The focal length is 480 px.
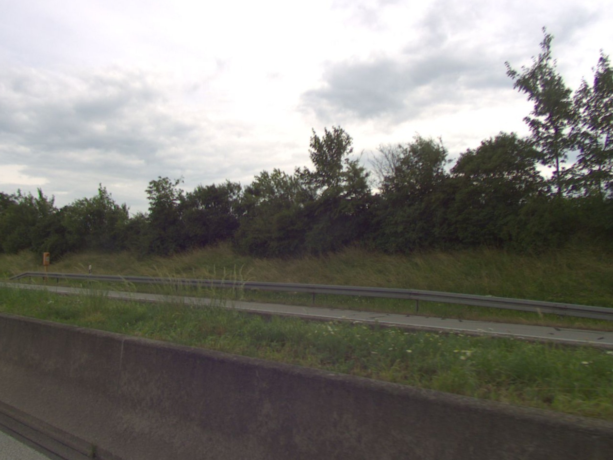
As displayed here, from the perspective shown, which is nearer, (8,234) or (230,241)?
(230,241)

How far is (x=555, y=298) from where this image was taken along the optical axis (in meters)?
17.3

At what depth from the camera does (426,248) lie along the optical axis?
23230mm

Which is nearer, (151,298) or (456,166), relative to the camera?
(151,298)

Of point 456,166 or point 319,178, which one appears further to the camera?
point 319,178

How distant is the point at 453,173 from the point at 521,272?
5.64 m

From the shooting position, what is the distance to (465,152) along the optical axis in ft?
76.4

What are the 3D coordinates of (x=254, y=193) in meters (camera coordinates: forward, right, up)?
(31.65, -3.49, 2.35)

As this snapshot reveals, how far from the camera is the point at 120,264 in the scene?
3454 centimetres

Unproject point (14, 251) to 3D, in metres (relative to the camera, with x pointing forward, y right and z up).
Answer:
(46.21, -29.80, -2.10)

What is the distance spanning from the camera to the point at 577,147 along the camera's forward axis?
67.0ft

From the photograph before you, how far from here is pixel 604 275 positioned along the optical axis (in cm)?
1786

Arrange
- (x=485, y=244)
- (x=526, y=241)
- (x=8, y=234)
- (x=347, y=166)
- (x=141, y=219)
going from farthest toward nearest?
(x=8, y=234)
(x=141, y=219)
(x=347, y=166)
(x=485, y=244)
(x=526, y=241)

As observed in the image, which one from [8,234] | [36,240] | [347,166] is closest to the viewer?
[347,166]

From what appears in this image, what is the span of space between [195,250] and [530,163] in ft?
65.7

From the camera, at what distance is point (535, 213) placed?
2033 centimetres

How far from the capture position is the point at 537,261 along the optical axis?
64.4 feet

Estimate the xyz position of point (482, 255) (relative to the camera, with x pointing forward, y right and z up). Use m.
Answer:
(21.33, 7.24, -1.05)

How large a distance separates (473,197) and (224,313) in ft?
39.6

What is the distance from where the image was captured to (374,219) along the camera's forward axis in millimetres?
25110

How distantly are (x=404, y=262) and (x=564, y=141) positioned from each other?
7.57 metres

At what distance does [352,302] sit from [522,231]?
711cm

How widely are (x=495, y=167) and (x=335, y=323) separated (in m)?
11.7
